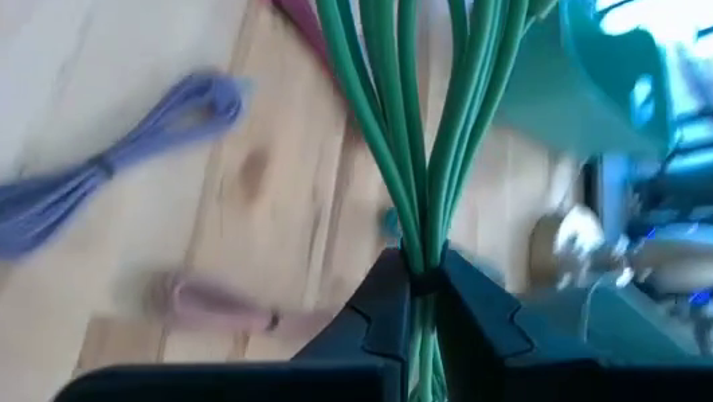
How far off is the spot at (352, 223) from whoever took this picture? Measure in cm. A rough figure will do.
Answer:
I'd say 34 centimetres.
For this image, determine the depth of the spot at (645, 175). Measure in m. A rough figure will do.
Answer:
I'd estimate 2.75 metres.
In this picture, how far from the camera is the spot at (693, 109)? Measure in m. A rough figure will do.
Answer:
I'd say 3.02 metres.
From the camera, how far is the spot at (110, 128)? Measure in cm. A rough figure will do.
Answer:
About 25 centimetres from the camera.
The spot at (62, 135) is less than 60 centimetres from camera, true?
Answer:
Yes.
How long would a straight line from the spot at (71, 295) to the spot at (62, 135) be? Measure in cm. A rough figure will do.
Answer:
About 8 centimetres.
